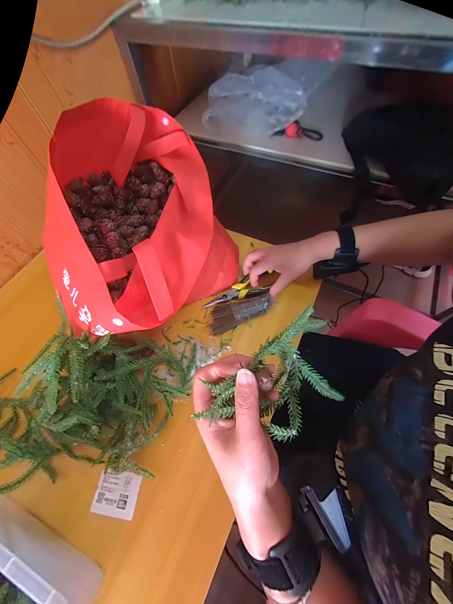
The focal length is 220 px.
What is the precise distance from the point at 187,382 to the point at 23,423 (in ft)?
0.857

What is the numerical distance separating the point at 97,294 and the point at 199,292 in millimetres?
176

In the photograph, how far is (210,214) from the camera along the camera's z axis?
1.156ft

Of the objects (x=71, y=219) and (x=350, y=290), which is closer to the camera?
(x=71, y=219)

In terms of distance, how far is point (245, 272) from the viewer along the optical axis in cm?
44.1

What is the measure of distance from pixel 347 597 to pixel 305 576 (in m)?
0.048

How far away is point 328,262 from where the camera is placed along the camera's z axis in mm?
393

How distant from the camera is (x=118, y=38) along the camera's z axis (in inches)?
19.18

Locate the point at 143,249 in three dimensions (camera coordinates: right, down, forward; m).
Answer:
(-0.097, -0.061, 0.261)

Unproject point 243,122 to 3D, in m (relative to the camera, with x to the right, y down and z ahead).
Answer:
(0.043, -0.460, 0.572)

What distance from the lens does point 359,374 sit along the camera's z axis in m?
0.452

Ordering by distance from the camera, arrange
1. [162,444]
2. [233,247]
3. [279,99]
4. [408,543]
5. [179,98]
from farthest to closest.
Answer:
[179,98] → [279,99] → [233,247] → [162,444] → [408,543]

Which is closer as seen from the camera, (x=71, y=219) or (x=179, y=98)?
(x=71, y=219)

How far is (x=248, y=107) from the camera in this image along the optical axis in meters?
0.551

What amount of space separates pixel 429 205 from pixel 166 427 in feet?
2.252

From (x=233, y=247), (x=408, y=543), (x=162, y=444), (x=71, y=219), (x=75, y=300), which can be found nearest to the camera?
(x=408, y=543)

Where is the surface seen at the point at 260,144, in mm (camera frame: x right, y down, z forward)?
(87, -411, 582)

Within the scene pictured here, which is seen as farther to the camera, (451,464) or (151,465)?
(151,465)

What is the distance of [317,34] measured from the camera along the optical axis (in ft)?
1.199

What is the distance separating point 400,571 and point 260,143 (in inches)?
28.90

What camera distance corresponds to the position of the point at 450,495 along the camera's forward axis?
0.497ft

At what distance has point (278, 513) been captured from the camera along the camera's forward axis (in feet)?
0.596

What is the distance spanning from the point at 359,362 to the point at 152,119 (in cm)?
61.9
